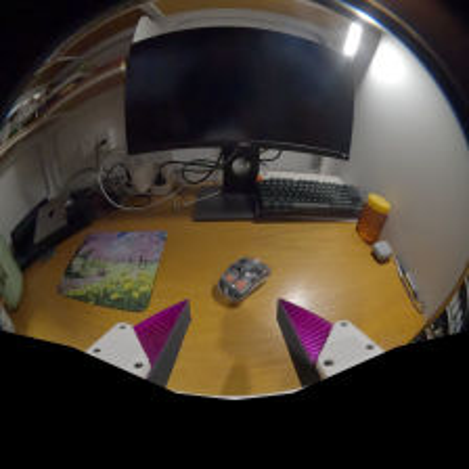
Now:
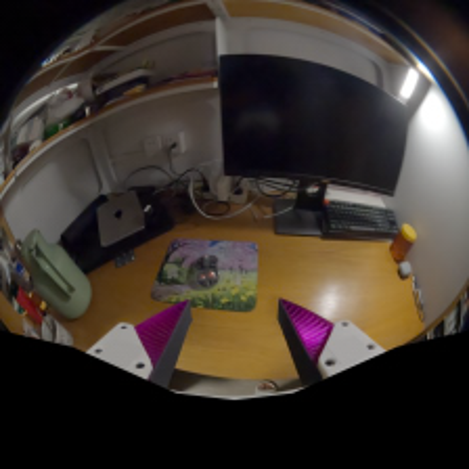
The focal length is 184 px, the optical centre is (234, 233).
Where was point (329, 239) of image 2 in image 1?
[265, 222]
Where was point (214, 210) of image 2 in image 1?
[133, 203]
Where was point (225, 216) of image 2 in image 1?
[141, 208]
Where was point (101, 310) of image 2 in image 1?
[27, 303]
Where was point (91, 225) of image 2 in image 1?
[33, 226]
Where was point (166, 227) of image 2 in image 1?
[84, 222]
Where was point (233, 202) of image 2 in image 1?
[155, 193]
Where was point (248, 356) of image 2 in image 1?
hidden
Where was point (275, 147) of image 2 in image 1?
[177, 113]
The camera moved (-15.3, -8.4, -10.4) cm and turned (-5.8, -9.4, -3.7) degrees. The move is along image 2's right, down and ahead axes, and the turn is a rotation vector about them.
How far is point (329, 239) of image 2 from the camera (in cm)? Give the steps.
Same point in image 1: (265, 222)
Lens distortion: too large to triangulate
Depth ≈ 54.0 cm
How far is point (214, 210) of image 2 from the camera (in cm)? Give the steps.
Same point in image 1: (133, 203)
Lens distortion: too large to triangulate
Depth ≈ 66.5 cm
